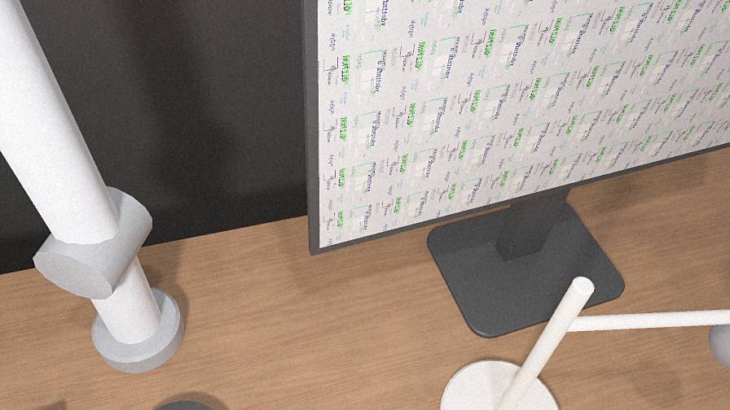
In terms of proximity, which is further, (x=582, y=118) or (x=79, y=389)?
(x=79, y=389)

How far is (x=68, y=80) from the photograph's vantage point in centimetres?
87.2

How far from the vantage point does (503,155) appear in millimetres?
582

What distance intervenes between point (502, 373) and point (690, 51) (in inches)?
15.04

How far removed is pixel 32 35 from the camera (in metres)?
0.392

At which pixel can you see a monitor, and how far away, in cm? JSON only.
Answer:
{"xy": [502, 130], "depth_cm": 55.2}

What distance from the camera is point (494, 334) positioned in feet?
2.339

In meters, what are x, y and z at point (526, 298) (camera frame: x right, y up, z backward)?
(0.200, -0.116, -0.745)

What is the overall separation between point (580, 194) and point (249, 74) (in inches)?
21.15

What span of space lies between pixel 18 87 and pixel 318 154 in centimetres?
21.5

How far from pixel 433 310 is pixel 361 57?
39.8 centimetres

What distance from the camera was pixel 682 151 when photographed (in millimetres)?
700

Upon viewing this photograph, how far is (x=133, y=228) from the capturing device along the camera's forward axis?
549mm

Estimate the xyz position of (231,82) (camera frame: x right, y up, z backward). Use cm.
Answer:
(-21.2, 19.5, -95.8)

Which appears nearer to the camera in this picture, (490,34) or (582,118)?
(490,34)

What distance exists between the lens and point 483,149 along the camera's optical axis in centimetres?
56.3

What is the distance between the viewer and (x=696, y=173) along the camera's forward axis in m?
0.914

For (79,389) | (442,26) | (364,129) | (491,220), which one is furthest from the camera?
(491,220)
